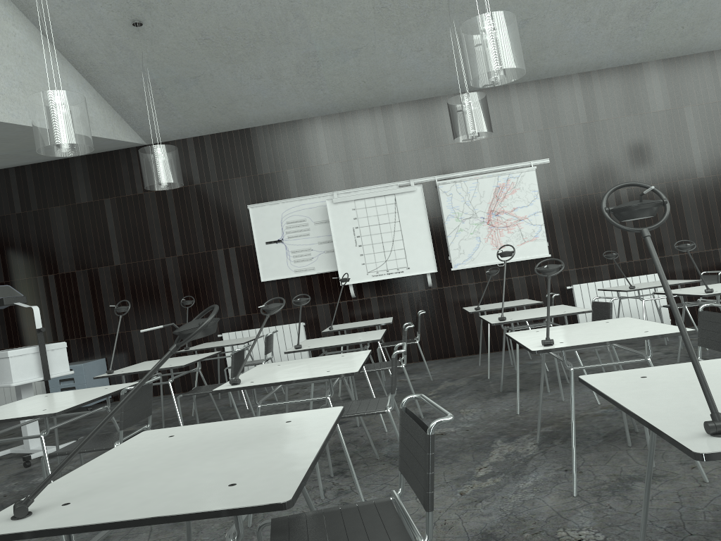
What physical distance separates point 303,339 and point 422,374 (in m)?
1.75

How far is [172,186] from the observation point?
6.14 meters

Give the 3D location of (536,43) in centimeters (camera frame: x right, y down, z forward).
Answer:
(199, -258, 709)

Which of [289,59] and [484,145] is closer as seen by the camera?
[289,59]

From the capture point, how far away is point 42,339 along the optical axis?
510 centimetres

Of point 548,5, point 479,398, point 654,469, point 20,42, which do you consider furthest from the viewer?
point 548,5

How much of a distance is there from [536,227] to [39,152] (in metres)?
5.45

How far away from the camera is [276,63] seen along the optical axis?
272 inches

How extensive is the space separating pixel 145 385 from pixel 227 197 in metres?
4.82

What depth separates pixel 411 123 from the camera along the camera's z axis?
786 centimetres

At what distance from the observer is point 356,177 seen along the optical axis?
25.9ft

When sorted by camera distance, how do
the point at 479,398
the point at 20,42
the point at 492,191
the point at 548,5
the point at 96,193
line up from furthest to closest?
the point at 96,193
the point at 492,191
the point at 548,5
the point at 20,42
the point at 479,398

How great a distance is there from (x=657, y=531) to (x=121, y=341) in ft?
23.5

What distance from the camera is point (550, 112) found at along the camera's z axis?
7.72 m

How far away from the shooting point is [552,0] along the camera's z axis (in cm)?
647

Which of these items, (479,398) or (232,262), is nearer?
(479,398)

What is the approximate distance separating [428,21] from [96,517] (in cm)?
626

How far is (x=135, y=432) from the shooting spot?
11.2 ft

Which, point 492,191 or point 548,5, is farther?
point 492,191

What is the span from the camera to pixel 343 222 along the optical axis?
7651 millimetres

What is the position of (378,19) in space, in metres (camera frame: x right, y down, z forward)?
(0.19, -2.59, 6.44)

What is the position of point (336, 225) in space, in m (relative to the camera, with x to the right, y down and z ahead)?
(-0.30, -0.55, 7.66)

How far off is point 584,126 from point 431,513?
7.09 metres
